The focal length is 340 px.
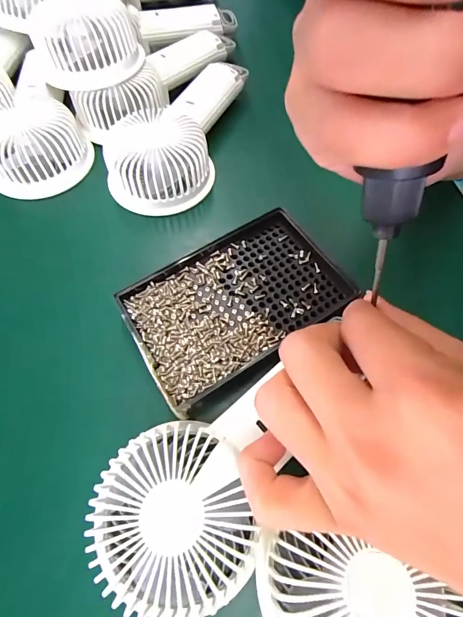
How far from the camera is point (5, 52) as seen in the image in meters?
0.338

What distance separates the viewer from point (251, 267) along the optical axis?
0.780 ft

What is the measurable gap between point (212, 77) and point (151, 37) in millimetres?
105

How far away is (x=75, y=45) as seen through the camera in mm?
263

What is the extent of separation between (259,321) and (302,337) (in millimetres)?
80

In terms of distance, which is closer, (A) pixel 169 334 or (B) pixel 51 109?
(A) pixel 169 334

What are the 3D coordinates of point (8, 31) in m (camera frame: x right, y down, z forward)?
(-0.227, -0.282, 0.344)

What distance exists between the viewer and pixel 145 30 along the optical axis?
35.1 centimetres

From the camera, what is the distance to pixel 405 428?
9.6cm

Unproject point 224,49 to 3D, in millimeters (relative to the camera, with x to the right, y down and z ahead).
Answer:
(-7, -266, 346)

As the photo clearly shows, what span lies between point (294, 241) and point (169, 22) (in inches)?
11.79

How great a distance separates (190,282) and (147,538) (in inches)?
5.72

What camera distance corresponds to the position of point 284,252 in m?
0.244

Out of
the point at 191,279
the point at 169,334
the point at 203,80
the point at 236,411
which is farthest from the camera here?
the point at 203,80

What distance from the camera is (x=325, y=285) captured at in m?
0.232

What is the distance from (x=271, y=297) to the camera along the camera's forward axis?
22.7 centimetres

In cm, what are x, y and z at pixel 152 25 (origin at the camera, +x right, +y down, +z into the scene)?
(-8.3, -29.7, 35.4)

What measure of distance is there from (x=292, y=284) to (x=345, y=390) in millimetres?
124

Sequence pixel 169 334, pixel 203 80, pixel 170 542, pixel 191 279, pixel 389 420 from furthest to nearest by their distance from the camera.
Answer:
pixel 203 80 > pixel 191 279 > pixel 169 334 > pixel 170 542 > pixel 389 420

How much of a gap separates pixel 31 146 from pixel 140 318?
178 mm

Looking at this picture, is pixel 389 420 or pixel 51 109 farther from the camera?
pixel 51 109

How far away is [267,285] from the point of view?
0.232 metres

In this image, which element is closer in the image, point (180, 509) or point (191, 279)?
point (180, 509)
